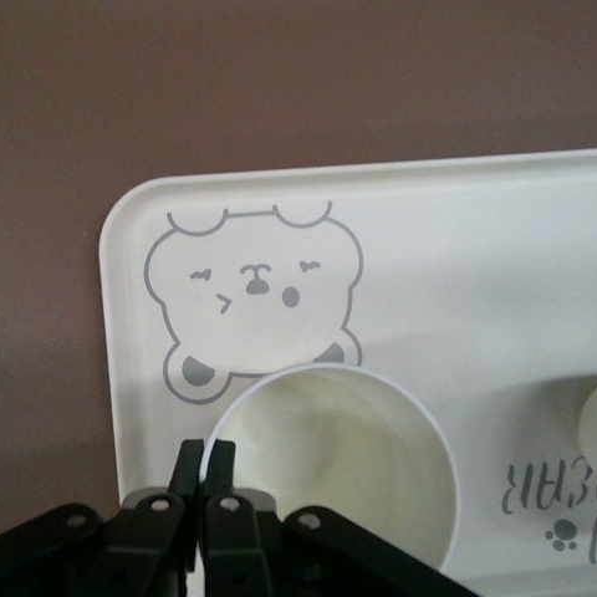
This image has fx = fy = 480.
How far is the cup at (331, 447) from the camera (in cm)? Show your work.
Real size ≈ 9.7 cm
Edges: (227, 413), (455, 488)
Size in the image = √((455 − 227)² + (488 − 413)²) = 240 px
Depth = focal length × real size / size in the image = 480 × 9.7 / 240 = 19.4 cm
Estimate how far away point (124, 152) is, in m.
0.23
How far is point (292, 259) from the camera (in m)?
0.23
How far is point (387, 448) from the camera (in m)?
0.20
